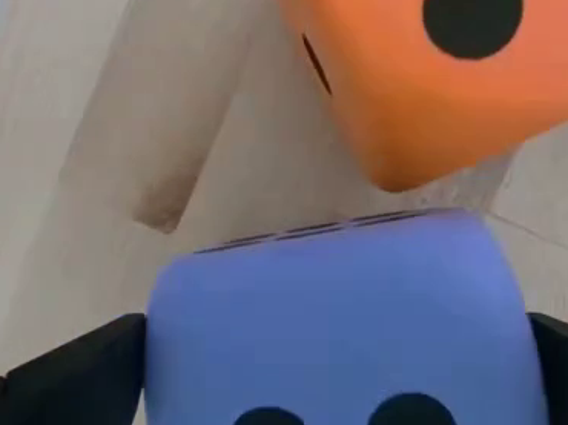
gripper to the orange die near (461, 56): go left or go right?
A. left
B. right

B

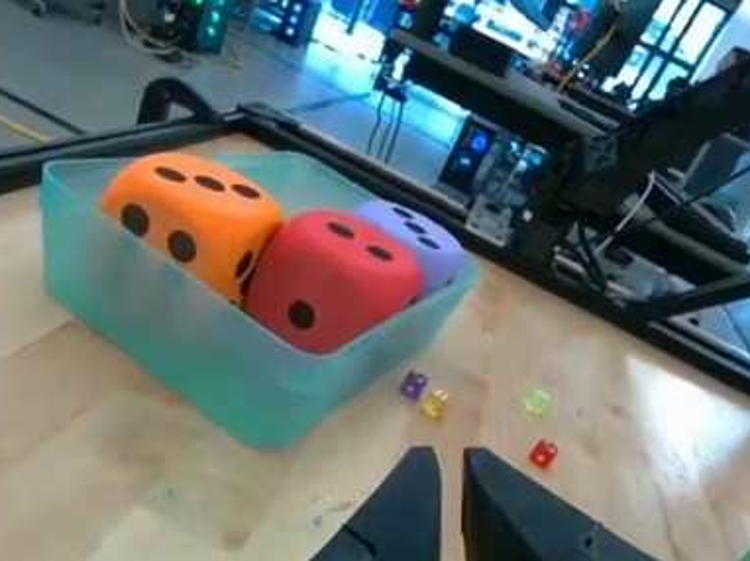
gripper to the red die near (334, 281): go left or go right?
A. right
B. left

B

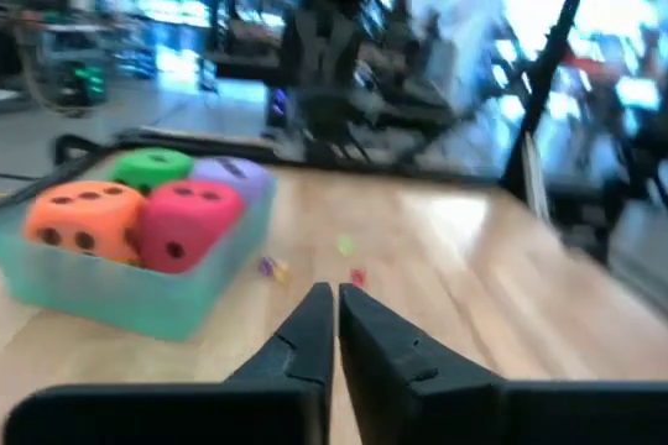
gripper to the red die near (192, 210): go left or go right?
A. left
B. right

A

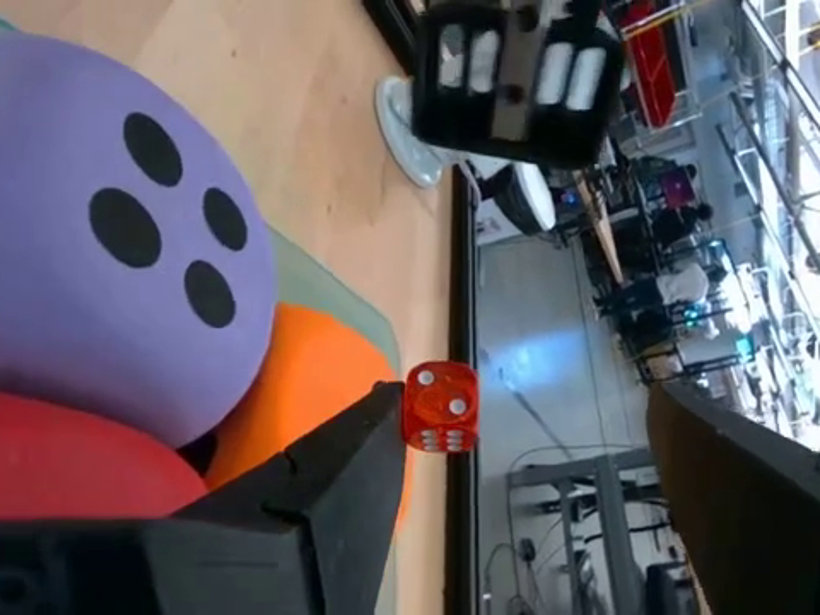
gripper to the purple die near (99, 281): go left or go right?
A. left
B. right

A

